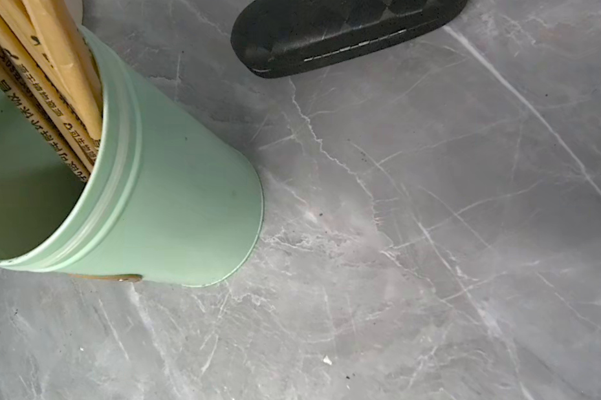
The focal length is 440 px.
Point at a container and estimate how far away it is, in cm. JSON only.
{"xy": [162, 217], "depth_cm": 21.6}
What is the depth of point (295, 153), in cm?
31.6
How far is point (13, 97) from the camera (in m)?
0.194
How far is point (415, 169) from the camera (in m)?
0.287
